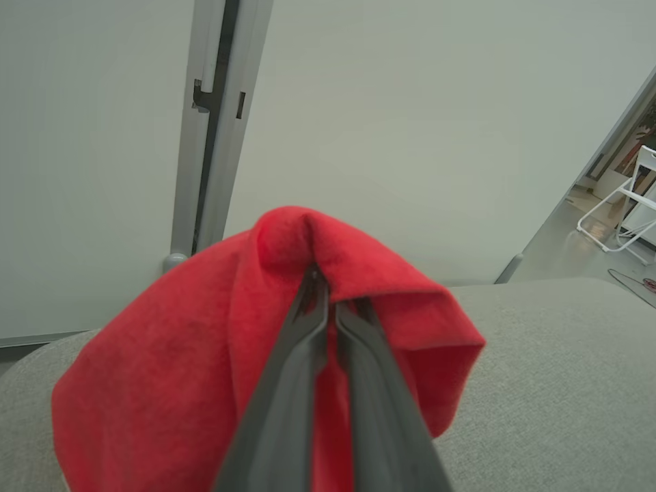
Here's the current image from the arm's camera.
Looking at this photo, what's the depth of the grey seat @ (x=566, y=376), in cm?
About 36.8 centimetres.
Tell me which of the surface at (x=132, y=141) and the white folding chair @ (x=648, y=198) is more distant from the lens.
The white folding chair @ (x=648, y=198).
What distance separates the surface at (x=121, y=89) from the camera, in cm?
About 37.0 centimetres.
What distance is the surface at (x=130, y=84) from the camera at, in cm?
About 37.0 centimetres.
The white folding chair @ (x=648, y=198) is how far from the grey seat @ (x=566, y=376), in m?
About 3.189 metres.
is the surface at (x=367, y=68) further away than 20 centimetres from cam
Yes.
